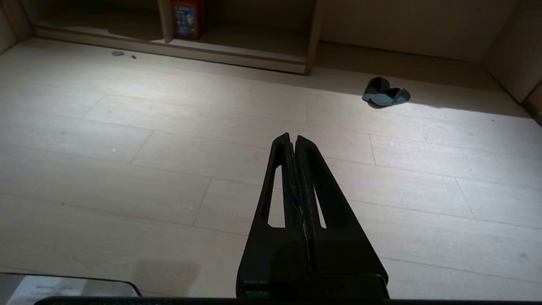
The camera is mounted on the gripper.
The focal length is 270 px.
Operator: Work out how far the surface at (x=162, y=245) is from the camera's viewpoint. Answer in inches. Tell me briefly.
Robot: The range from the camera to the surface at (x=162, y=245) is 29.9in.
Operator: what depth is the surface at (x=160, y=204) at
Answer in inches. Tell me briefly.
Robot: The camera sees the surface at (x=160, y=204) at a depth of 33.6in.
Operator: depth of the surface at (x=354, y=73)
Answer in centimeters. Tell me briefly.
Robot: The estimated depth of the surface at (x=354, y=73) from the camera is 160.1cm.
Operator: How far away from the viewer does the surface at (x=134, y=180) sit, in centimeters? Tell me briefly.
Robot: From the lens, the surface at (x=134, y=180) is about 91.1cm away.
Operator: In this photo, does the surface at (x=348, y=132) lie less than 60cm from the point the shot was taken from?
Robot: nope
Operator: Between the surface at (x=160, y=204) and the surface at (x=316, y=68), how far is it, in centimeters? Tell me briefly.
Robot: The vector from the surface at (x=316, y=68) to the surface at (x=160, y=204) has a length of 115.8cm.
